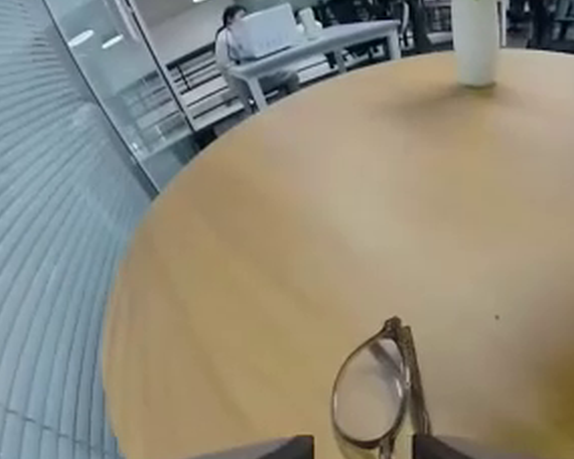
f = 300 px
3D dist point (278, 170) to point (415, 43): 4.382 meters
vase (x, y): (476, 35)
